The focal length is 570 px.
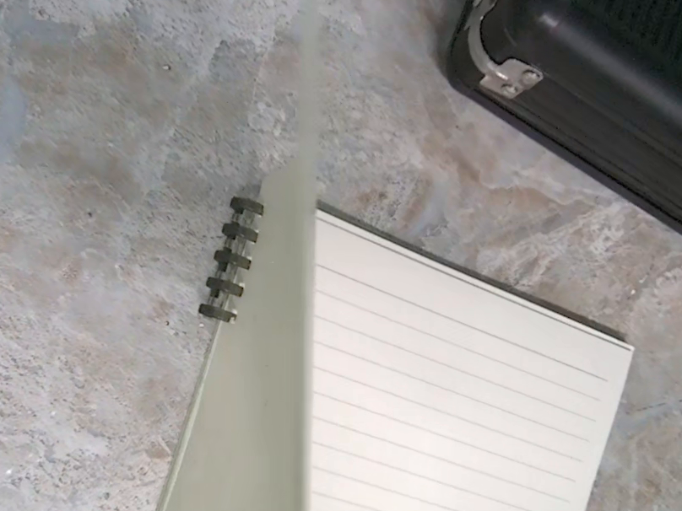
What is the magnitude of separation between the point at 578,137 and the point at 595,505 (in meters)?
0.155

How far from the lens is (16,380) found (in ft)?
0.624

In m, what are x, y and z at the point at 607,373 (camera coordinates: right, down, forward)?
(0.122, 0.053, 0.266)

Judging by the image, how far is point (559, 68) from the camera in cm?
20.5

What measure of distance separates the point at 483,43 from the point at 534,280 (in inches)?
3.89

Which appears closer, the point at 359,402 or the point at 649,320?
the point at 359,402

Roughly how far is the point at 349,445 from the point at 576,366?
4.40 inches

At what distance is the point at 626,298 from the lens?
0.273 metres

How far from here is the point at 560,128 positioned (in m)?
0.238

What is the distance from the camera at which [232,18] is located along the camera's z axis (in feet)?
0.745

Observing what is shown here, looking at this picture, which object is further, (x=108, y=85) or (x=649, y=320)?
(x=649, y=320)

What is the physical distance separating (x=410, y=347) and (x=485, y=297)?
1.58 inches

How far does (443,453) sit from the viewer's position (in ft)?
0.781

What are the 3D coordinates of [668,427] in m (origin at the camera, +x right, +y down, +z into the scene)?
(0.156, 0.078, 0.276)

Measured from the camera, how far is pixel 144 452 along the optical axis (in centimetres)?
20.1

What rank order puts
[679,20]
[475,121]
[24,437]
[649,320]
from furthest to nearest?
[649,320] > [475,121] > [679,20] > [24,437]

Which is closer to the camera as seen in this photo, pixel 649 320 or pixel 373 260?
pixel 373 260

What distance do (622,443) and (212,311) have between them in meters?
0.199

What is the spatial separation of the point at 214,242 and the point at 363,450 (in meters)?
0.099

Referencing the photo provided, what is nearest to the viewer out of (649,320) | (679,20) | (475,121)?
(679,20)

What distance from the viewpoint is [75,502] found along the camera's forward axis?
0.192 m

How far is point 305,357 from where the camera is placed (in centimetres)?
22.3

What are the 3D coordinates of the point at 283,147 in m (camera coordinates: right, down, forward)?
(-0.024, -0.039, 0.228)
